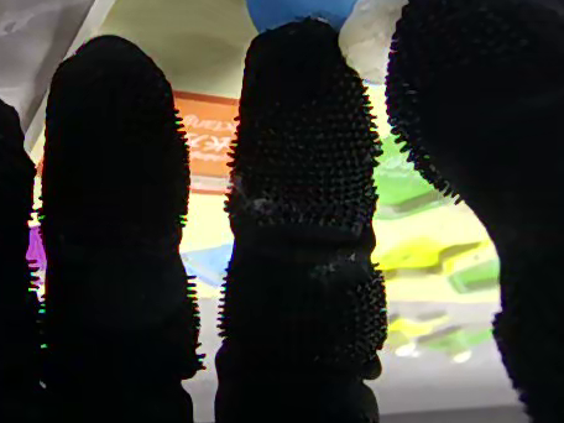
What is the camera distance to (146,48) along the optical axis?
11.0cm

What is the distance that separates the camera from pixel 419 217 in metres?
0.21

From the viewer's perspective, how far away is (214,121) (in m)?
0.14

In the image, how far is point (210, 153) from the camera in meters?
0.14

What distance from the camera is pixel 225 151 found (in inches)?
5.72
